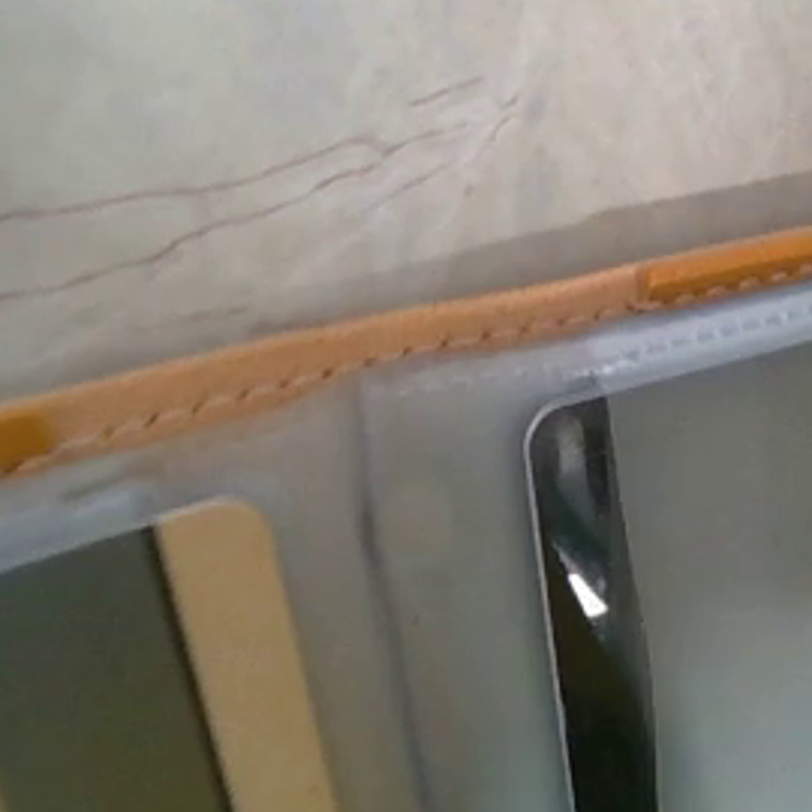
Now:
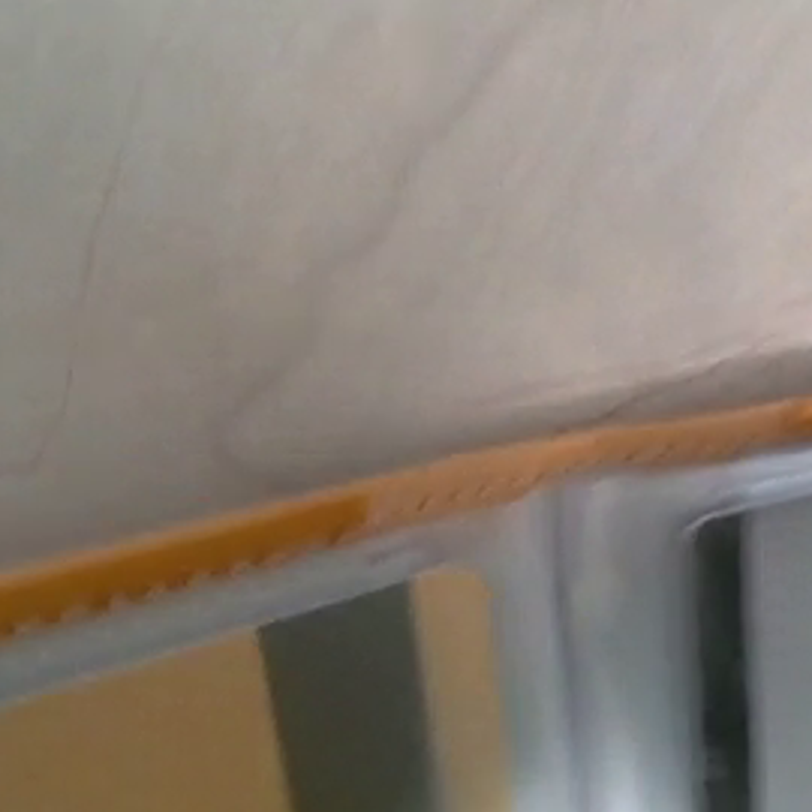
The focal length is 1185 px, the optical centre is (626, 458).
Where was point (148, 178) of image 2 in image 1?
out of view
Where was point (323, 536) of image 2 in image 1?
moved
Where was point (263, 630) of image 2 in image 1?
moved
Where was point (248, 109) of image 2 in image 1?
out of view
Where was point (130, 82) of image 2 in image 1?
out of view
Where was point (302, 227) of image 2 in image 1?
out of view
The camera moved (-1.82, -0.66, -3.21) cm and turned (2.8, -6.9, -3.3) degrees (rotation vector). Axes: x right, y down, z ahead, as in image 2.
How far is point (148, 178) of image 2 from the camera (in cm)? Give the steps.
In image 1: out of view, so can't triangulate
Estimated depth ≈ 9.0 cm
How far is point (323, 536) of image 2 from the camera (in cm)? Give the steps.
In image 1: it moved, so can't triangulate
Estimated depth ≈ 9.7 cm
